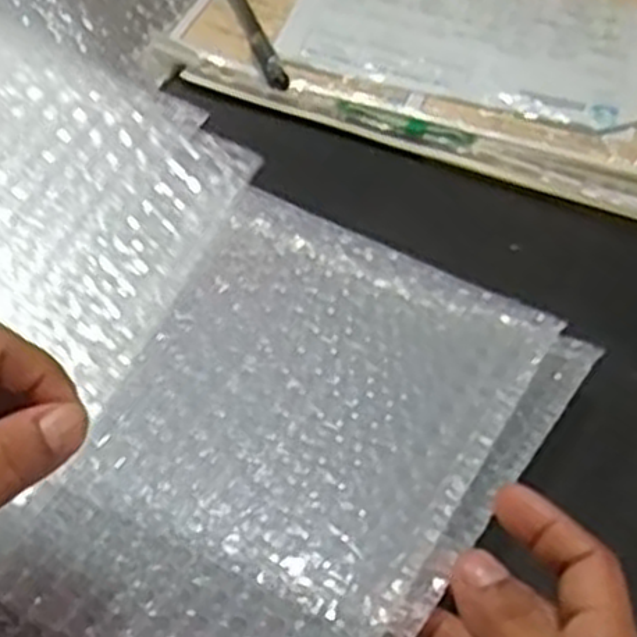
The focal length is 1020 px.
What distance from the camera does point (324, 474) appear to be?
36.0 centimetres

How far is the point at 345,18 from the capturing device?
2.109 feet

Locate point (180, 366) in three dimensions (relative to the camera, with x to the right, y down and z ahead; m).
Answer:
(-0.054, 0.019, 0.395)

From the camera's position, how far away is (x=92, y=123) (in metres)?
0.451

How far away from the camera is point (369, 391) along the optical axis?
384 millimetres

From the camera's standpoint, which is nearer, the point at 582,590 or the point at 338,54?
the point at 582,590

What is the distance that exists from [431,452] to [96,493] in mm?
122

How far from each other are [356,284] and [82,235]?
115 mm

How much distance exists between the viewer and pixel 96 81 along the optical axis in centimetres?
47.6

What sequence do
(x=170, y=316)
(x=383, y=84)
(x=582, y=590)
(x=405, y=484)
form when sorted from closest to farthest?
(x=582, y=590) < (x=405, y=484) < (x=170, y=316) < (x=383, y=84)

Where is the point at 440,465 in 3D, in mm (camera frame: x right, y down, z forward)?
(44, 53, 366)

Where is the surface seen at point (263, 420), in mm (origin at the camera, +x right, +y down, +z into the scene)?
(-21, 38, 377)

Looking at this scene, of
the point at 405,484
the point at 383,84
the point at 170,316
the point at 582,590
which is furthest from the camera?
the point at 383,84

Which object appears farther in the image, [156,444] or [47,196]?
[47,196]

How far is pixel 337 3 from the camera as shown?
0.654 metres

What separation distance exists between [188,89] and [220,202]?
17.4cm

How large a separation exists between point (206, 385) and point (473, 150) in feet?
0.810

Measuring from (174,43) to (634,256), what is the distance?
284mm

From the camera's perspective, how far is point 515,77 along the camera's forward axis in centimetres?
61.9

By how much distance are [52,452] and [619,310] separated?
0.316m

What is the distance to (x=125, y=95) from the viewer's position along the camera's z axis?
472mm

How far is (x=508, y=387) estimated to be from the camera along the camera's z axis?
15.69 inches
